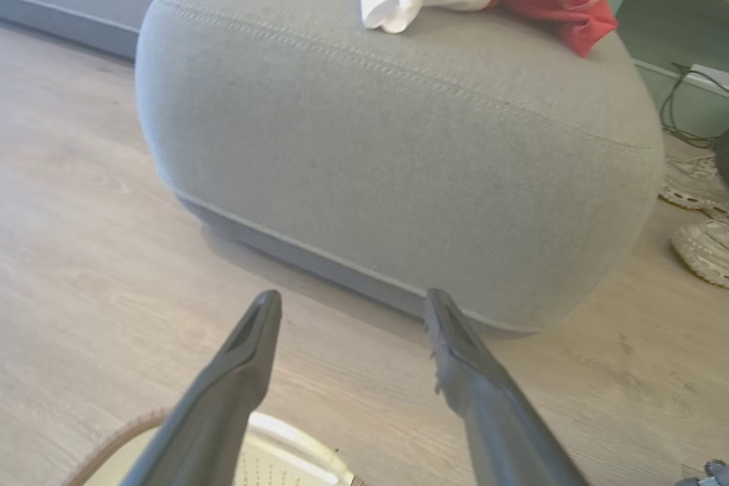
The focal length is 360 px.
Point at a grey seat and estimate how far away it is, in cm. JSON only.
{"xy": [396, 163], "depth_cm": 35.2}
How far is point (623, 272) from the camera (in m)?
0.727
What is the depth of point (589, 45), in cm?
33.2
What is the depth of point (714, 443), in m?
0.502
